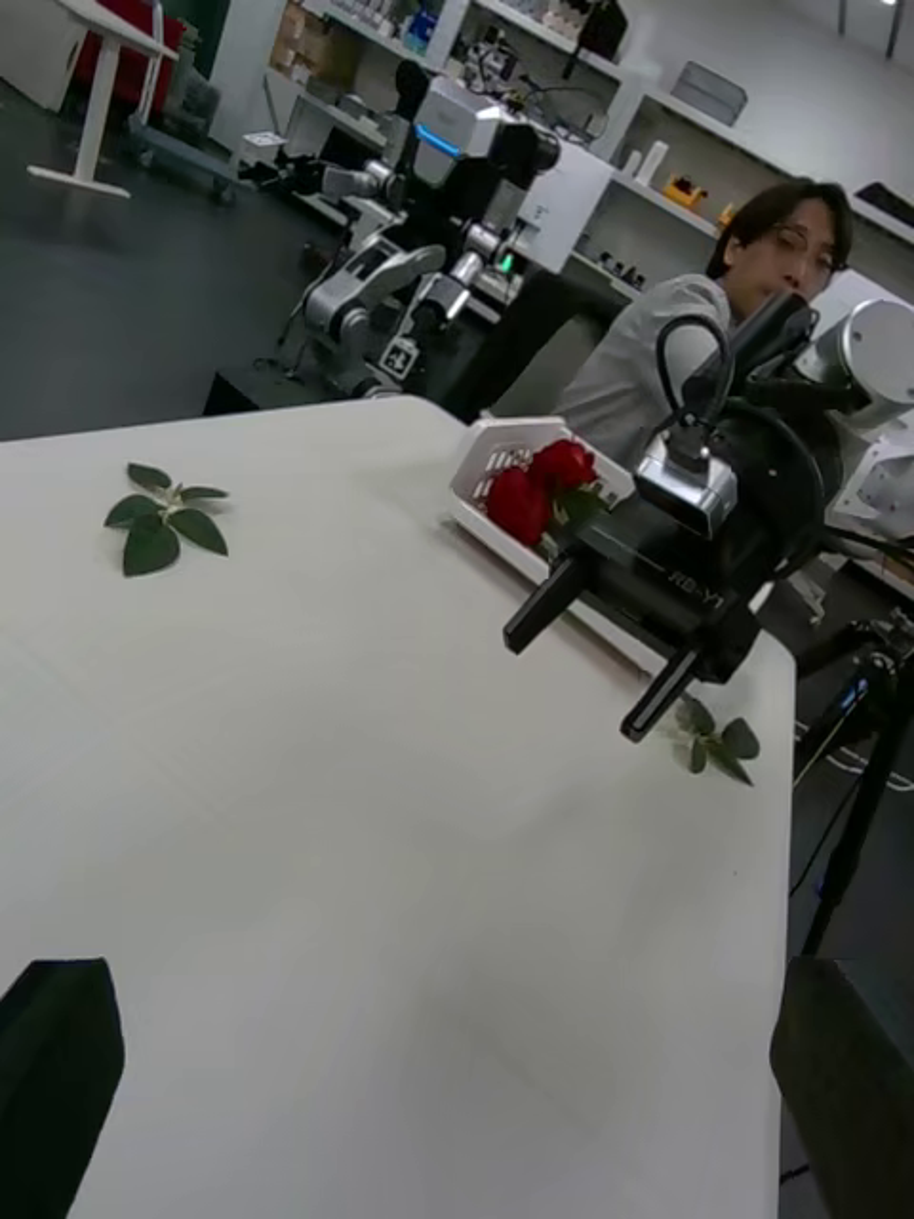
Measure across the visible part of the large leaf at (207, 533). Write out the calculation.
Real span ~ 4.9 cm
Edges: (176, 513), (225, 546)
Apparent span = sqrt((225 - 176)**2 + (546 - 513)**2) = 59 px
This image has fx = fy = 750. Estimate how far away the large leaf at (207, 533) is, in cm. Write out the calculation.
Distance = focal length * real span / apparent span = 750 * 4.9 / 59 = 62.3 cm
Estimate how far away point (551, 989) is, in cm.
43.3
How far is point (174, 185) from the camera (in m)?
4.893
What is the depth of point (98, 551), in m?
0.548
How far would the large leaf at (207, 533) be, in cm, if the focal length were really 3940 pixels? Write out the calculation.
Distance = focal length * real span / apparent span = 3940 * 4.9 / 59 = 327.2 cm
